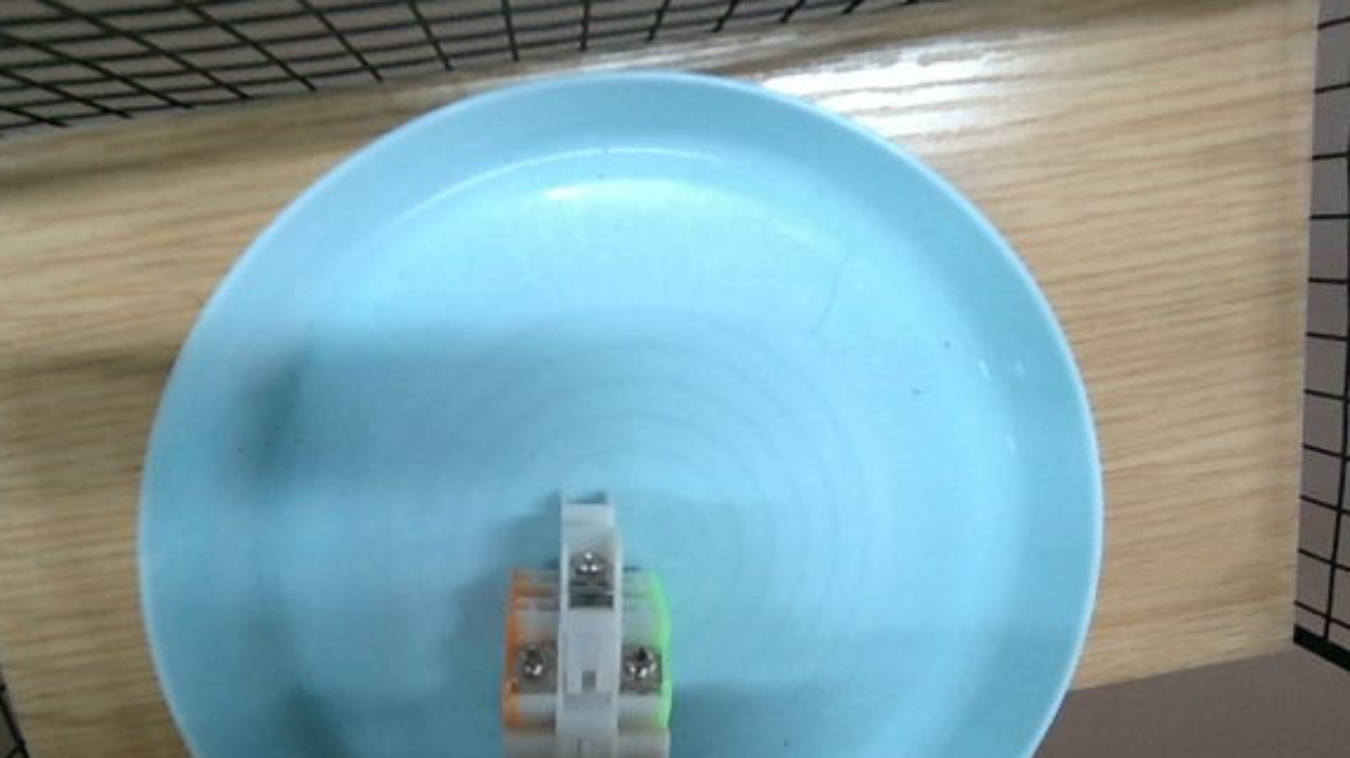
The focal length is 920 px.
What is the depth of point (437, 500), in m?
0.187
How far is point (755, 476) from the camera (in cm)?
19.1
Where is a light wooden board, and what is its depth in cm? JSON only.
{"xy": [1122, 121], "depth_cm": 18.2}
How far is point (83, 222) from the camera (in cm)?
17.0
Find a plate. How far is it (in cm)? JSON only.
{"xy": [682, 297], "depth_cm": 18.0}
